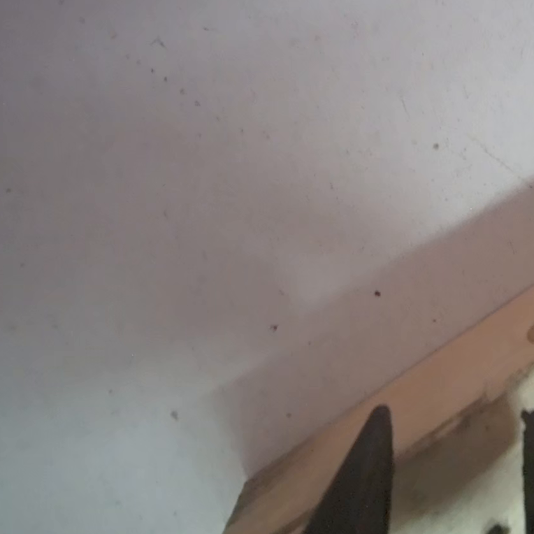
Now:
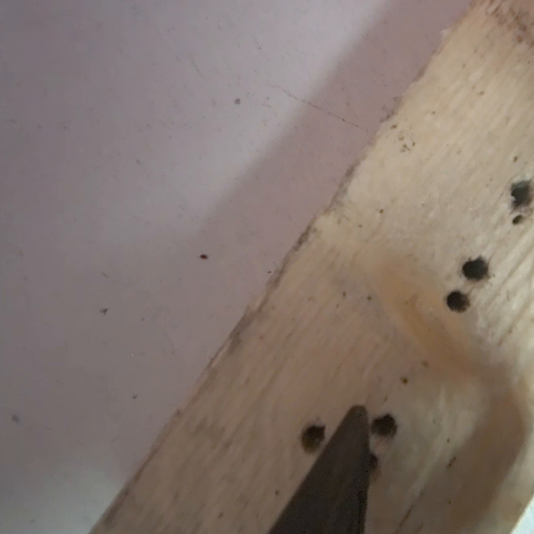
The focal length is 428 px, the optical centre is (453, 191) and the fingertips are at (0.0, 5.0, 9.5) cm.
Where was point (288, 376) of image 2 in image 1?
[496, 471]
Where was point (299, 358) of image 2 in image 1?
[510, 458]
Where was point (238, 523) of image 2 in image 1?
out of view
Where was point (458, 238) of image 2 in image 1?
out of view
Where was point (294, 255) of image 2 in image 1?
out of view
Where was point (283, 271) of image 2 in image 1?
[526, 375]
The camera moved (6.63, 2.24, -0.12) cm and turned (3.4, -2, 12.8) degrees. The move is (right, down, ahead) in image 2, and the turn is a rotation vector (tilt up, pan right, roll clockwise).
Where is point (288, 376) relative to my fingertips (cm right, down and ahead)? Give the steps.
In image 1: (496, 471)
Lens distortion: small
Corrected for the turn = (496, 471) rotated by (-3.4, 2, -12.8) degrees = (580, 491)
Disparity in x = 580 − 288 = 292 px
Pixels from centre = 580 − 453 = 127 px
Depth = (focal length × move right − pixels from centre × move ahead) ÷ disparity = (428 × 6.63 − 127 × (-0.12)) ÷ 292 = (2837.64 − (-15.24)) ÷ 292 = 2852.88 ÷ 292 = 9.8 cm
Right of the camera ≈ -3.8 cm
Down from the camera ≈ 4.0 cm
Offset = (right, down, depth) − fingertips = (-3.8, 4.0, 9.8) − (0.0, 5.0, 9.5) = (-3.8, -1.0, 0.3) cm
Between the fingers? maybe
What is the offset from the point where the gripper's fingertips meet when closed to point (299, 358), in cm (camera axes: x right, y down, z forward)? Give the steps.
In image 1: (510, 458)
Lens distortion: small
Corrected for the turn = (510, 458) rotated by (-3.4, 2, -12.8) degrees = (591, 475)
Disparity in x = 591 − 299 = 292 px
Pixels from centre = 591 − 453 = 138 px
Depth = (focal length × move right − pixels from centre × move ahead) ÷ disparity = (428 × 6.63 − 138 × (-0.12)) ÷ 292 = (2837.64 − (-16.56)) ÷ 292 = 2854.2 ÷ 292 = 9.8 cm
Right of the camera ≈ -3.5 cm
Down from the camera ≈ 3.6 cm
Offset = (right, down, depth) − fingertips = (-3.5, 3.6, 9.8) − (0.0, 5.0, 9.5) = (-3.5, -1.4, 0.3) cm
Between the fingers? maybe
